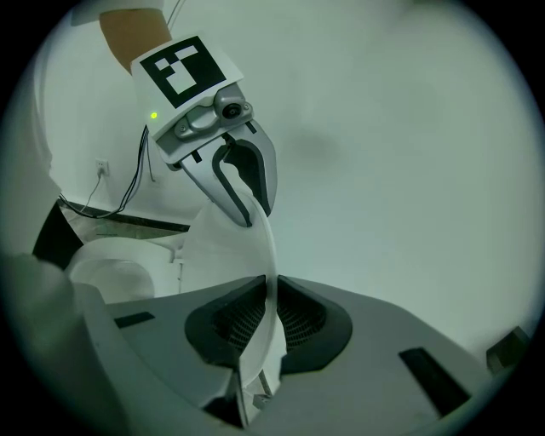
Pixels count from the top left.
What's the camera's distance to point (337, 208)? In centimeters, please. 40.6cm
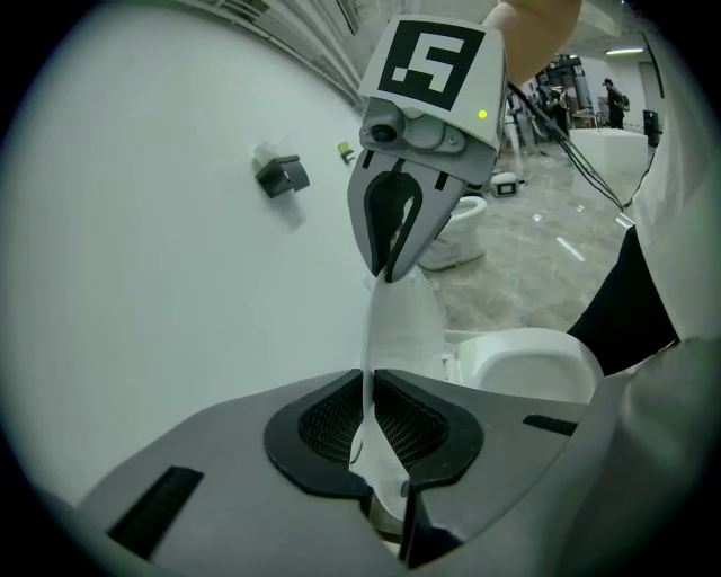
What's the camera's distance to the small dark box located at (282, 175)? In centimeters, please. 50.7cm
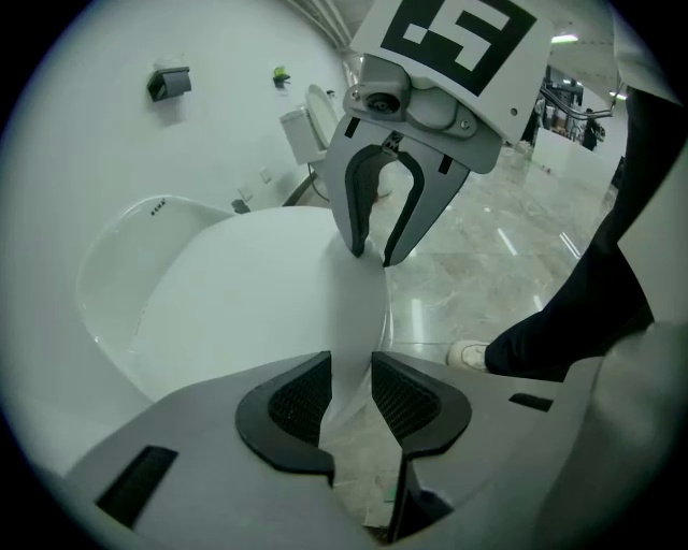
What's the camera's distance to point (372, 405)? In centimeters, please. 41.4cm
